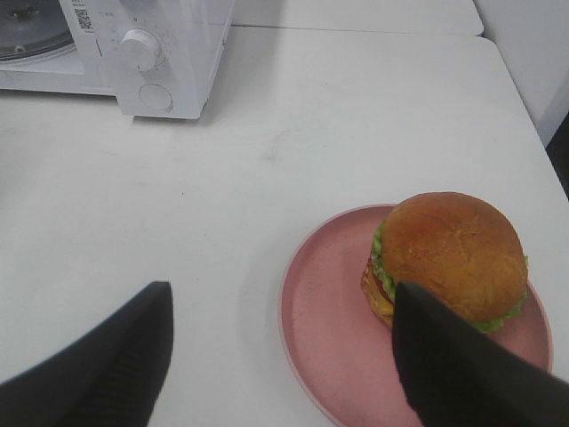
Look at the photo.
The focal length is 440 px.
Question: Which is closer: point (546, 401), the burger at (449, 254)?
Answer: point (546, 401)

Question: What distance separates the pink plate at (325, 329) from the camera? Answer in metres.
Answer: 0.353 metres

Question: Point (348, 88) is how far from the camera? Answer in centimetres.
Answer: 58.4 centimetres

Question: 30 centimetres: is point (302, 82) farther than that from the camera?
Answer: yes

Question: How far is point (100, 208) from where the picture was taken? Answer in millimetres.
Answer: 444 millimetres

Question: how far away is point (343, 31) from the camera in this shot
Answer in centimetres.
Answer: 68.3 centimetres

